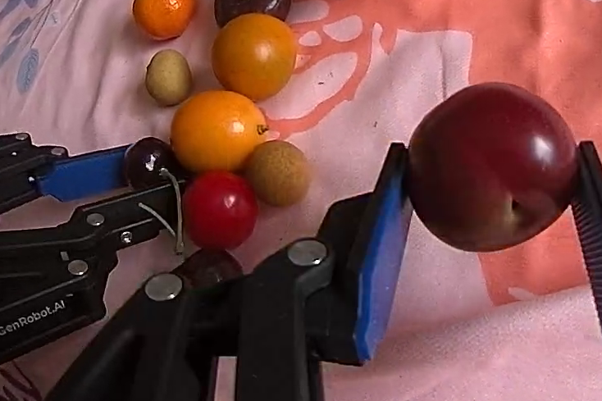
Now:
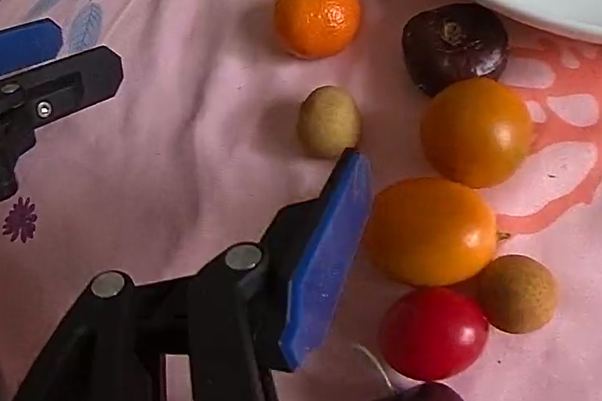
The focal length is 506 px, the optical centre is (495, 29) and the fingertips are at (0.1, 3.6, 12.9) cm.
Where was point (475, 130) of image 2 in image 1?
[240, 48]
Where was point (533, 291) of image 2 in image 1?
[291, 168]
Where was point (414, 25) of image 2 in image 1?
out of view
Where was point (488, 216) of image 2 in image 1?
[251, 112]
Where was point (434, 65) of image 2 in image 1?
[230, 16]
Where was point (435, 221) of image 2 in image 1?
[205, 120]
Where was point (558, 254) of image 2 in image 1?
[324, 144]
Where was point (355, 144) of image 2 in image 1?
[187, 89]
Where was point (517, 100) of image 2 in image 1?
[283, 26]
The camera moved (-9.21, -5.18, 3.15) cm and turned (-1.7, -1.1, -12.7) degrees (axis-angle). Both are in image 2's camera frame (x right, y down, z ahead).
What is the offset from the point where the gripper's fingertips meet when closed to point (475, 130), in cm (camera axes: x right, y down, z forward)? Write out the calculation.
Same point in image 1: (240, 48)
Lens distortion: too large to triangulate
Depth ≈ 15.4 cm
Right of the camera = (x − centre x) × depth ÷ focal length = (475 − 495) × 15.4 ÷ 506 = -0.6 cm
Down from the camera = (y − centre y) × depth ÷ focal length = (130 − 29) × 15.4 ÷ 506 = 3.1 cm
Offset = (right, down, depth) − fingertips = (-0.6, 3.1, 15.4) − (0.1, 3.6, 12.9) = (-0.7, -0.5, 2.5) cm
Between the fingers? no
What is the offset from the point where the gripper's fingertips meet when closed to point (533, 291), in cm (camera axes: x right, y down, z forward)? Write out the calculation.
Same point in image 1: (291, 168)
Lens distortion: too large to triangulate
Depth ≈ 13.2 cm
Right of the camera ≈ 1.1 cm
Down from the camera ≈ 7.6 cm
Offset = (right, down, depth) − fingertips = (1.1, 7.6, 13.2) − (0.1, 3.6, 12.9) = (1.0, 4.0, 0.3) cm
Between the fingers? no
